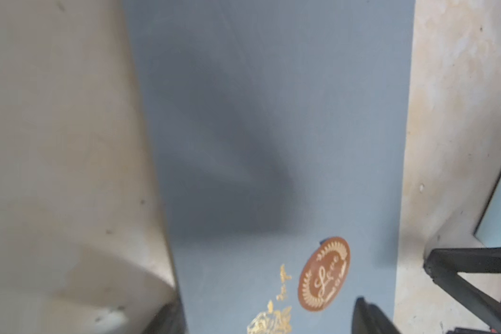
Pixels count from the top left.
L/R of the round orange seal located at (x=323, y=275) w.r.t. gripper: right
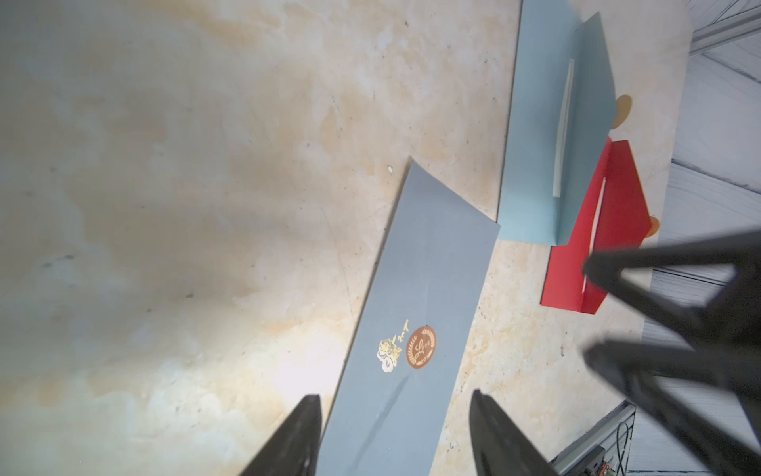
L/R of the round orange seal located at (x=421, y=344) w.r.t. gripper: right
